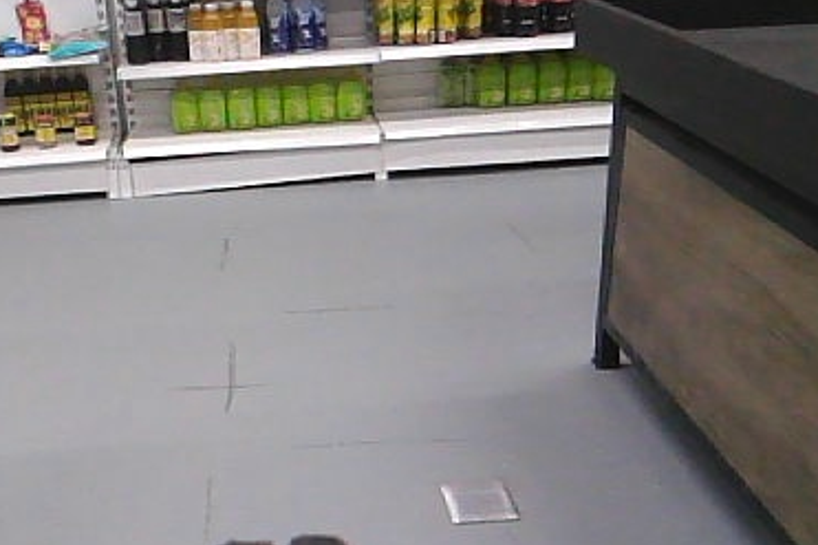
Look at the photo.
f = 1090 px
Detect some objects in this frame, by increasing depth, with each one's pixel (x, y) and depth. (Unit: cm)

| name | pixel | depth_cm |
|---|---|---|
| green bottle | [212, 102] | 386.8 |
| green bottle | [241, 100] | 386.9 |
| green bottle | [294, 98] | 387.8 |
| green bottle | [323, 95] | 387.9 |
| green bottle | [186, 118] | 389.1 |
| green bottle | [521, 71] | 389.3 |
| green bottle | [351, 104] | 389.6 |
| green bottle | [270, 113] | 390.0 |
| green bottle | [490, 89] | 392.0 |
| green bottle | [450, 76] | 395.2 |

